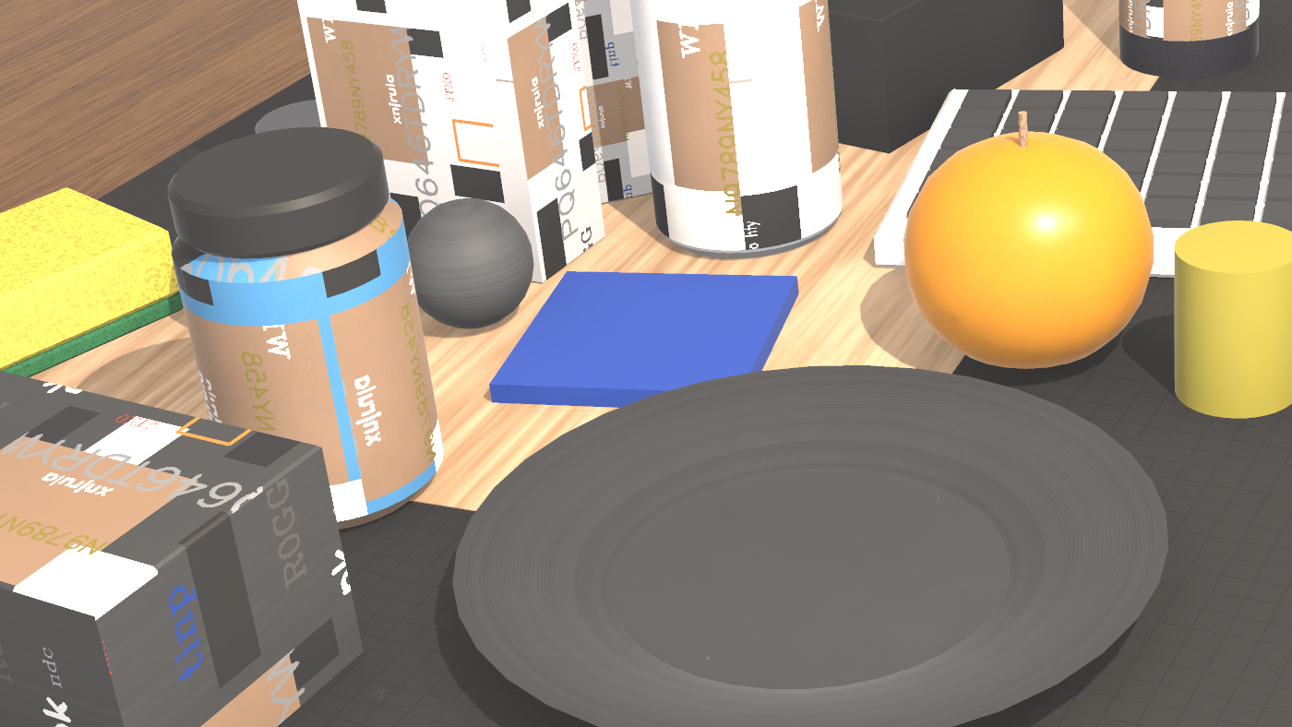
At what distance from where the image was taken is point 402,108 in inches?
30.26

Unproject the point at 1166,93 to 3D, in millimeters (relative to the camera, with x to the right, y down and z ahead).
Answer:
(189, -98, 817)

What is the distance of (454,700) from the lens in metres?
0.561

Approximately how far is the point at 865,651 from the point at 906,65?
0.336m

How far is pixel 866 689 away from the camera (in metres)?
0.533

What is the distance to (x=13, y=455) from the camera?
56.8 cm

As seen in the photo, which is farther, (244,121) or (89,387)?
(244,121)

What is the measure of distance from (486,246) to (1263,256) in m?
0.242

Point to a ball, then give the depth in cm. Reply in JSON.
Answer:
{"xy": [470, 263], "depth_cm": 72.0}

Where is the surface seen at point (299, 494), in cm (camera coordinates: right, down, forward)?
(-8.5, 3.2, 55.1)

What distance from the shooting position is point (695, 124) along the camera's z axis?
0.749m

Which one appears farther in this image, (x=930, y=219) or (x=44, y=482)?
(x=930, y=219)

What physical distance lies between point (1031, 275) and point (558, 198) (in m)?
0.194

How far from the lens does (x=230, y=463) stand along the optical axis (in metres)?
0.552

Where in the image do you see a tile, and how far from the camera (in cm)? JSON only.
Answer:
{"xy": [642, 336], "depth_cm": 71.3}

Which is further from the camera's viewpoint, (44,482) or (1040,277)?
(1040,277)

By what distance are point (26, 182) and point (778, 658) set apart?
8.120 feet

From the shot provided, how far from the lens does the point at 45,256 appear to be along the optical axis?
761 mm

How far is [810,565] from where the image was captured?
23.24 inches
